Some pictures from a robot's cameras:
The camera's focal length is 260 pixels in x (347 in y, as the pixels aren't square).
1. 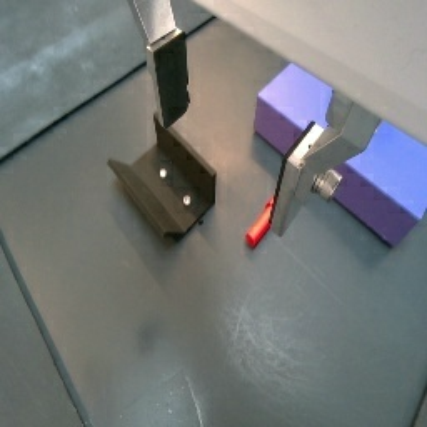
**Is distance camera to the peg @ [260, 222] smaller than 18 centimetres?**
No

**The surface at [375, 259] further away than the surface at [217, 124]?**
No

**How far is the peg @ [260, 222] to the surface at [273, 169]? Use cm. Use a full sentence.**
As the crow flies, the peg @ [260, 222] to the surface at [273, 169] is 8.8 centimetres.

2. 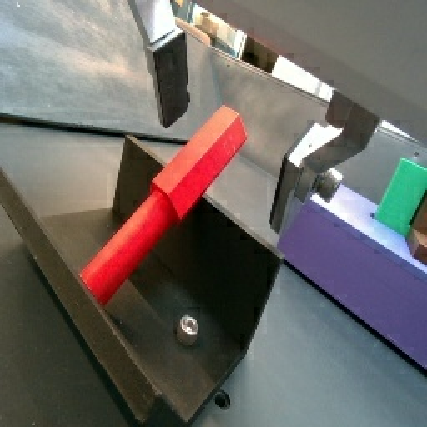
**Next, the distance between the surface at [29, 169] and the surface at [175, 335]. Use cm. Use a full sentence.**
The direct distance between the surface at [29, 169] and the surface at [175, 335] works out to 16.2 centimetres.

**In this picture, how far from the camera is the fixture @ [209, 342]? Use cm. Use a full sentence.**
From where the picture was taken, the fixture @ [209, 342] is about 12.8 centimetres away.

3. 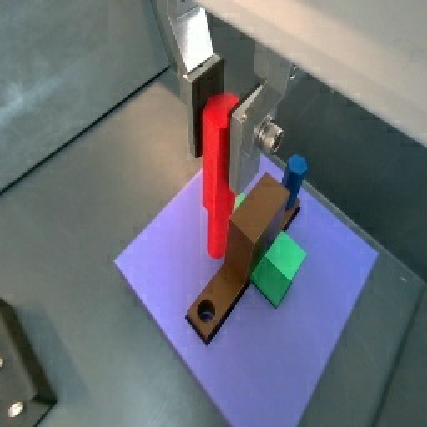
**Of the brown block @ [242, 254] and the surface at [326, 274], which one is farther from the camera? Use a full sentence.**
Seen from the camera, of the surface at [326, 274] and the brown block @ [242, 254] the further one is the surface at [326, 274].

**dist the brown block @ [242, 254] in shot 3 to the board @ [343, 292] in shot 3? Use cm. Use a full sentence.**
A string stretched from the brown block @ [242, 254] in shot 3 to the board @ [343, 292] in shot 3 would measure 13.3 centimetres.

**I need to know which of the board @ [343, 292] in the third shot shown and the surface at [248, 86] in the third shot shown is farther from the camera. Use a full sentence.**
Of the board @ [343, 292] in the third shot shown and the surface at [248, 86] in the third shot shown, the more distant from the viewpoint is the surface at [248, 86] in the third shot shown.

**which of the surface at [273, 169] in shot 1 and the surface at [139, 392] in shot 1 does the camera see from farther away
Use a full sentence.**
Given the surface at [273, 169] in shot 1 and the surface at [139, 392] in shot 1, the farther one from the lens is the surface at [273, 169] in shot 1.

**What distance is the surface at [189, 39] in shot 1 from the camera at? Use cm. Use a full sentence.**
Relative to the camera, the surface at [189, 39] in shot 1 sits at a depth of 53.3 centimetres.

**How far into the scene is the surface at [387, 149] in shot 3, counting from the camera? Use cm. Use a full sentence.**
The camera sees the surface at [387, 149] in shot 3 at a depth of 32.9 centimetres.

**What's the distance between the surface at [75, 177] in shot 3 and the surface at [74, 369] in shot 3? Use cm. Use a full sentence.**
Taking depth into account, the surface at [75, 177] in shot 3 and the surface at [74, 369] in shot 3 are 22.9 centimetres apart.

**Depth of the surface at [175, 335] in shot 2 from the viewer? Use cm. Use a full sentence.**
Along the camera's viewing axis, the surface at [175, 335] in shot 2 is 12.2 centimetres out.

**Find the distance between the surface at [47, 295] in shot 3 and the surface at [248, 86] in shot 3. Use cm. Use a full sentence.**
A string stretched from the surface at [47, 295] in shot 3 to the surface at [248, 86] in shot 3 would measure 39.0 centimetres.

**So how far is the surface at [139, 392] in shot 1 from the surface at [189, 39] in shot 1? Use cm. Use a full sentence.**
Measured in 3D, the distance from the surface at [139, 392] in shot 1 to the surface at [189, 39] in shot 1 is 48.9 centimetres.

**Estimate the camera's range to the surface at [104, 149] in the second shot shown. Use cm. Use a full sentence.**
The surface at [104, 149] in the second shot shown sits 29.6 centimetres from the camera.

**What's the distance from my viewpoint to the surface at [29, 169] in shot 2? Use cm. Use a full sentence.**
The estimated depth of the surface at [29, 169] in shot 2 from the camera is 20.0 centimetres.

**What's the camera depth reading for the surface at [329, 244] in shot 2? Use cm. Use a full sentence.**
The surface at [329, 244] in shot 2 lies at roughly 22.5 centimetres from the camera.

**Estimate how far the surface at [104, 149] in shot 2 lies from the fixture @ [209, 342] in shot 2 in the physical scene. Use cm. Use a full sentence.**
Taking depth into account, the fixture @ [209, 342] in shot 2 and the surface at [104, 149] in shot 2 are 23.1 centimetres apart.

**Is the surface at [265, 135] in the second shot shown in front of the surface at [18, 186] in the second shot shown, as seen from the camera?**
No

